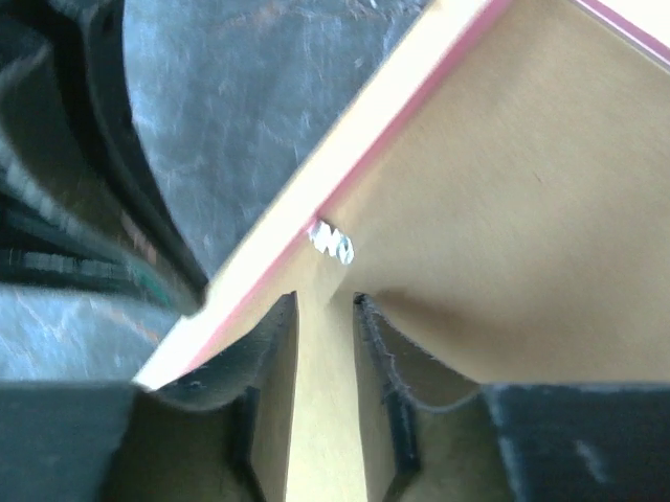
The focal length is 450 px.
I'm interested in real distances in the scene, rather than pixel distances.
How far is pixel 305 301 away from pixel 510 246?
7.7cm

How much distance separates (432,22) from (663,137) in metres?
0.071

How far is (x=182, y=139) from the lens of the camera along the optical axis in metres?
0.222

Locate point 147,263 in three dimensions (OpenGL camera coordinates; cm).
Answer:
(-6.4, -0.4, -15.3)

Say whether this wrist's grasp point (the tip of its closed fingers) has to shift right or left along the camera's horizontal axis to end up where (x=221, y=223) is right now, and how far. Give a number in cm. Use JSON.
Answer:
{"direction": "left", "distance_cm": 4.9}

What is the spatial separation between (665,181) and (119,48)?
151 mm

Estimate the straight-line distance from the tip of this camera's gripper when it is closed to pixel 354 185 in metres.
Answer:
0.043

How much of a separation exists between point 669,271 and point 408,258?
2.78 inches

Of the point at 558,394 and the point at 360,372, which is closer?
the point at 558,394

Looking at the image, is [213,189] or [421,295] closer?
[421,295]

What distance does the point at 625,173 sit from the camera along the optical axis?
119mm

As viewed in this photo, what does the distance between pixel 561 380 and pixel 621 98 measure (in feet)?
0.257

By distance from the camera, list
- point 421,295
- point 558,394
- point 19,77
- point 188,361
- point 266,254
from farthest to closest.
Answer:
point 188,361 > point 266,254 > point 421,295 > point 19,77 > point 558,394

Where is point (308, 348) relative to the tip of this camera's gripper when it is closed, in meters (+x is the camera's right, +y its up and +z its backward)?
(-0.007, -0.020, -0.024)

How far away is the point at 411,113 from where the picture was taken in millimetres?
146

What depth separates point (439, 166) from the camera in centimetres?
14.5

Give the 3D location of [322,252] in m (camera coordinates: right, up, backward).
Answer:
(-0.004, -0.001, -0.167)

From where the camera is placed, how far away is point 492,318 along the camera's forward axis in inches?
5.45

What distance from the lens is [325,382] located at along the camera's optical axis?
6.69 inches

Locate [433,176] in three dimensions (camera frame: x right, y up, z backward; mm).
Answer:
(32, 24, -146)

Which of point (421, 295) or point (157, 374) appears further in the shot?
point (157, 374)

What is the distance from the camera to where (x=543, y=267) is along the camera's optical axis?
130mm

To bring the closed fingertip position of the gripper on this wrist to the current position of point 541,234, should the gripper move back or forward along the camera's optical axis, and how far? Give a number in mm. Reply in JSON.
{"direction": "back", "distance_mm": 19}

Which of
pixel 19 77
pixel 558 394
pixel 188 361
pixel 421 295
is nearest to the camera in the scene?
pixel 558 394

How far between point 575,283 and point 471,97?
63mm

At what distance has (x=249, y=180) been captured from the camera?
0.199 metres

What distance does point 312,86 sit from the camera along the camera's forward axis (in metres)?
0.181
